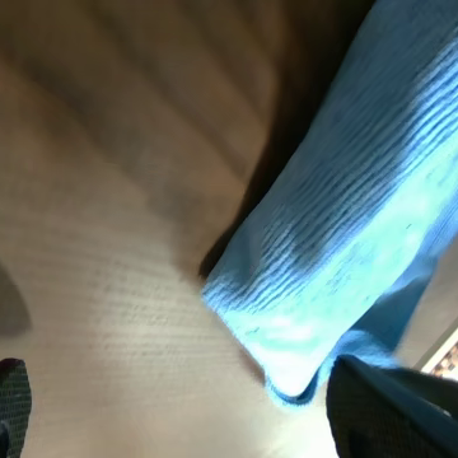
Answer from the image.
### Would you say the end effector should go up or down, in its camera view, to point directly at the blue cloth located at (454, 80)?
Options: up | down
up

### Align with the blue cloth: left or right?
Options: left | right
right

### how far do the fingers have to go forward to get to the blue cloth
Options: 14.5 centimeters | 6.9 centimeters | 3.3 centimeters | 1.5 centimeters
3.3 centimeters

